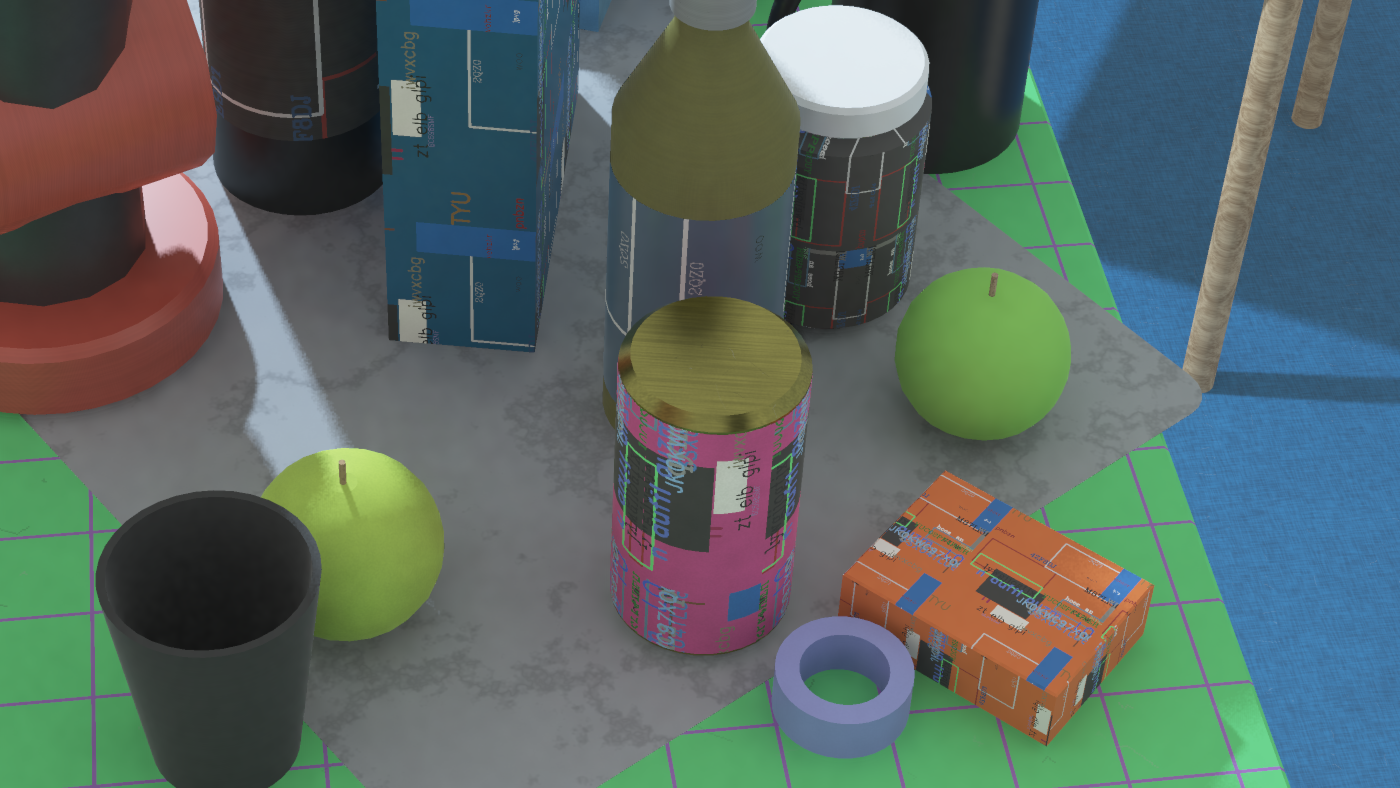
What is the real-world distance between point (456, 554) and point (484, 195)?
0.136 m

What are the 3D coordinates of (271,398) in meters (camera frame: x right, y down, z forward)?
(-0.166, 0.002, 1.162)

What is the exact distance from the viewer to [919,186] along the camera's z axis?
46.19 inches

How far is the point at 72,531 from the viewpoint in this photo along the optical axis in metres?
1.109

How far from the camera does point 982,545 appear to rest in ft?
3.561

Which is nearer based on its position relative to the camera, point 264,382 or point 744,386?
point 744,386

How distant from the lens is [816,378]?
1.183m

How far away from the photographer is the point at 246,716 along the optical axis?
987 mm

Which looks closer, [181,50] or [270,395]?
[181,50]

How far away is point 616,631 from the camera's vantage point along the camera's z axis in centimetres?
108.6

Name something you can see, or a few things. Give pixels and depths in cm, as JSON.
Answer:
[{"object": "cup", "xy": [214, 601], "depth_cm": 103.2}]

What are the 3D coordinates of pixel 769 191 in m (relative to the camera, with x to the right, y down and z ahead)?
(0.025, -0.072, 1.064)

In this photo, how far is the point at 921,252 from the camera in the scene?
123.9 centimetres

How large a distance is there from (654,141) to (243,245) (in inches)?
9.66

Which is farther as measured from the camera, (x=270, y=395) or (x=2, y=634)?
(x=270, y=395)

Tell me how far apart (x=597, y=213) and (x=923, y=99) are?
168mm

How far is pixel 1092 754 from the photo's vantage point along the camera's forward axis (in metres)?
1.056

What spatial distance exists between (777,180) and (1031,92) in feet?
0.933
